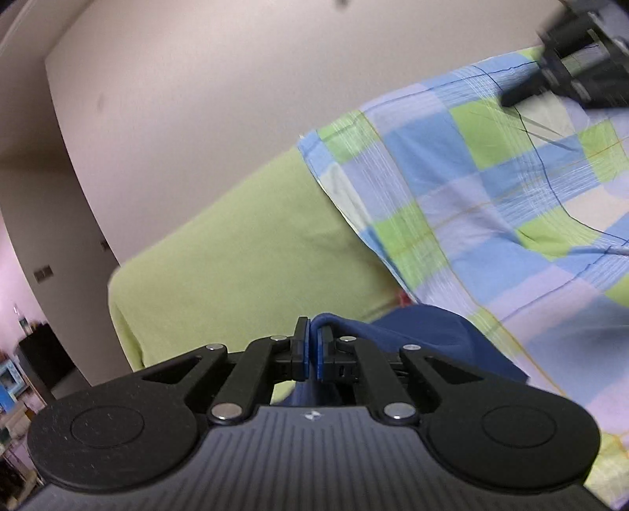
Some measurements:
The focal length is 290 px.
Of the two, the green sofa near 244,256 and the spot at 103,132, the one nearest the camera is the green sofa near 244,256.
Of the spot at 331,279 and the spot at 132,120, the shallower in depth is the spot at 331,279.
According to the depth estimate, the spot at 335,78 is 29.6 inches from the camera.
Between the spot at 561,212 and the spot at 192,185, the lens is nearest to the spot at 561,212.
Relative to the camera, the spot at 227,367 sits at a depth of 3.4 inches.
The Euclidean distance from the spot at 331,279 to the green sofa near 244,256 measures 8.1 inches.
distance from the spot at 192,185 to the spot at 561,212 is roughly 40.3 inches
